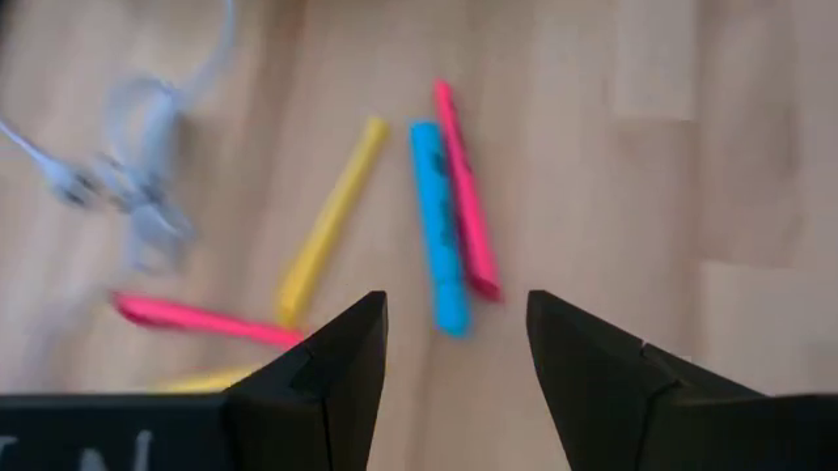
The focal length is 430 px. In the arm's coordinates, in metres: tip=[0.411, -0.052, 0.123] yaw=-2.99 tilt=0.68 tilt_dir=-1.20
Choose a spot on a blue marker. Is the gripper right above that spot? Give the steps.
Blue marker: pixel (436, 225)
Going straight down, the gripper lands at: (482, 345)
Error right in the image ≈ -0.021 m
Error up in the image ≈ 0.062 m
Image right, in the arm's axes = (cos(yaw), sin(yaw)) = (cos(-2.99), sin(-2.99)) = (-0.989, -0.151)
Image up, in the arm's axes = (-sin(yaw), cos(yaw)) = (0.151, -0.989)
Move = error right * image right + error up * image up = -0.021 * (-0.989, -0.151) + 0.062 * (0.151, -0.989) = (0.030, -0.058) m
Goal = tip + move = (0.411, -0.052) + (0.030, -0.058) = (0.441, -0.110) m
Length of the move = sqrt(0.030^2 + (-0.058)^2) = 0.065 m
Lined up (within 0.02 m)? 0.065 >= 0.02, so no
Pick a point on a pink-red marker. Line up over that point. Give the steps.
Pink-red marker: pixel (466, 190)
Going straight down, the gripper lands at: (482, 345)
Error right in the image ≈ -0.004 m
Error up in the image ≈ 0.084 m
Image right, in the arm's axes = (cos(yaw), sin(yaw)) = (cos(-2.99), sin(-2.99)) = (-0.989, -0.151)
Image up, in the arm's axes = (-sin(yaw), cos(yaw)) = (0.151, -0.989)
Move = error right * image right + error up * image up = -0.004 * (-0.989, -0.151) + 0.084 * (0.151, -0.989) = (0.017, -0.082) m
Goal = tip + move = (0.411, -0.052) + (0.017, -0.082) = (0.428, -0.134) m
Length of the move = sqrt(0.017^2 + (-0.082)^2) = 0.084 m
Lined up before moving (within 0.02 m)? 0.084 >= 0.02, so no
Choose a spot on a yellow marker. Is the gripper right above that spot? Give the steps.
Yellow marker: pixel (331, 219)
Going straight down, the gripper lands at: (482, 345)
Error right in the image ≈ -0.084 m
Error up in the image ≈ 0.073 m
Image right, in the arm's axes = (cos(yaw), sin(yaw)) = (cos(-2.99), sin(-2.99)) = (-0.989, -0.151)
Image up, in the arm's axes = (-sin(yaw), cos(yaw)) = (0.151, -0.989)
Move = error right * image right + error up * image up = -0.084 * (-0.989, -0.151) + 0.073 * (0.151, -0.989) = (0.094, -0.060) m
Goal = tip + move = (0.411, -0.052) + (0.094, -0.060) = (0.505, -0.112) m
Length of the move = sqrt(0.094^2 + (-0.060)^2) = 0.112 m
Lined up (within 0.02 m)? 0.112 >= 0.02, so no
